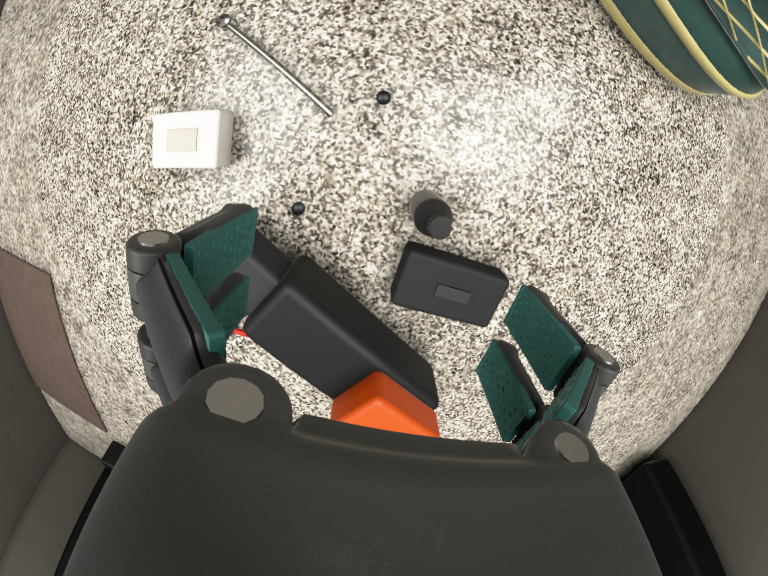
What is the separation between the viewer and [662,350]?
2.102 feet

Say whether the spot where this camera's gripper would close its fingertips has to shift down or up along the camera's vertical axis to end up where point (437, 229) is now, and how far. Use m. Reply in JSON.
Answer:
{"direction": "up", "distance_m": 0.074}

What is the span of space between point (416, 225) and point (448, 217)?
44 mm

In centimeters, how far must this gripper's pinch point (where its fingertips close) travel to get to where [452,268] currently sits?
35.2

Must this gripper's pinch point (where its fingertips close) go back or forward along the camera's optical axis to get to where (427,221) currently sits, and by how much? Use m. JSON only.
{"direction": "forward", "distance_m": 0.250}

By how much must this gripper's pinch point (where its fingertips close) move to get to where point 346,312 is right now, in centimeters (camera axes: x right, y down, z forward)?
(-5.5, 3.2, 33.1)

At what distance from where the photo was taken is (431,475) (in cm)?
3.3

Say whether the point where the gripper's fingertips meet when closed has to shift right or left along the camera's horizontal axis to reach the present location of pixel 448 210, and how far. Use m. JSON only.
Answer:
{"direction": "right", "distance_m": 0.085}

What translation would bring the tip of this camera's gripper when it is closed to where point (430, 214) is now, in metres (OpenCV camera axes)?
(0.059, -0.097, 0.248)

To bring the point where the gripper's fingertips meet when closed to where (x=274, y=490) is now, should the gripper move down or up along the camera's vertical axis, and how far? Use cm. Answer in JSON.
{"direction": "down", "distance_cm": 1.6}

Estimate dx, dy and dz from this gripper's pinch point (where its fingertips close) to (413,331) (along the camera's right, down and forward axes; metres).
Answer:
(0.057, 0.077, 0.452)

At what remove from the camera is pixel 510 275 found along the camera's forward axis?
529mm

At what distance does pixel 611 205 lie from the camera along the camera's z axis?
0.463 metres

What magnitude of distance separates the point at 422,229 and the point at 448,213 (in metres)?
0.040

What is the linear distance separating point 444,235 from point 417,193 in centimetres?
12.0

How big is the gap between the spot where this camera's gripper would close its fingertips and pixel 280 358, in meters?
0.368

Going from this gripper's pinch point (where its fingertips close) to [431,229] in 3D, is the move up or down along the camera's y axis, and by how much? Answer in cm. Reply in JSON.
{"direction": "up", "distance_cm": 7.4}

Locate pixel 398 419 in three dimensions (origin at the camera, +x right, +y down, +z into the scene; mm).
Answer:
(20, 185, 409)

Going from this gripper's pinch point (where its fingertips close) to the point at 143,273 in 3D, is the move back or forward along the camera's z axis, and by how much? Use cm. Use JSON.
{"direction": "back", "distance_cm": 6.9}

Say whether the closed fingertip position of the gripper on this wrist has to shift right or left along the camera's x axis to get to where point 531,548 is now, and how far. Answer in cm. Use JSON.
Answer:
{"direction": "right", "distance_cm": 1.9}
